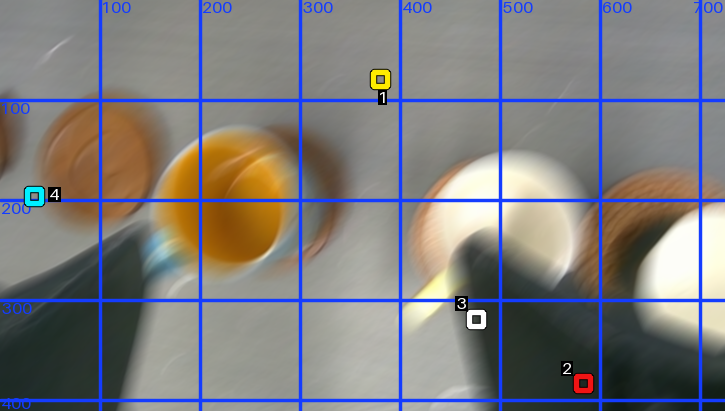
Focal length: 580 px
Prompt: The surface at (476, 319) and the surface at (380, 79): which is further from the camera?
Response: surface at (380, 79)

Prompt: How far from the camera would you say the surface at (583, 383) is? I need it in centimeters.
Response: 8.5

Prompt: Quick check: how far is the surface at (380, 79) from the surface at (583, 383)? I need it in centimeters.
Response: 38.9

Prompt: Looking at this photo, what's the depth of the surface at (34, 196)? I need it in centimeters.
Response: 49.1

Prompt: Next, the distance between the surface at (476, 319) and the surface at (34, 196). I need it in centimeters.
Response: 47.8

